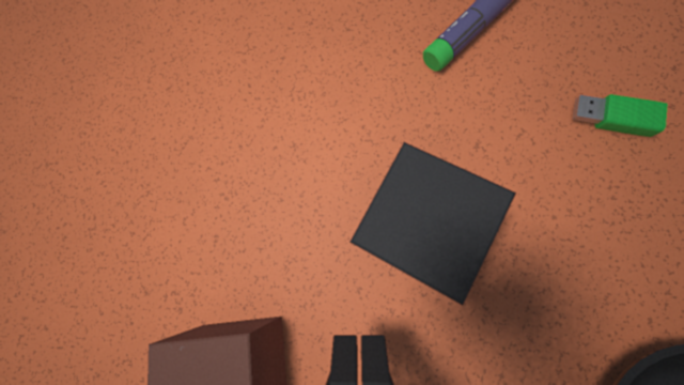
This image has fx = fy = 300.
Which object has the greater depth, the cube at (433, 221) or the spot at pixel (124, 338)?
the spot at pixel (124, 338)
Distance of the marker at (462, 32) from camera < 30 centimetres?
yes
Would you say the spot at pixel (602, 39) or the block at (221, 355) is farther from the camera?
the spot at pixel (602, 39)
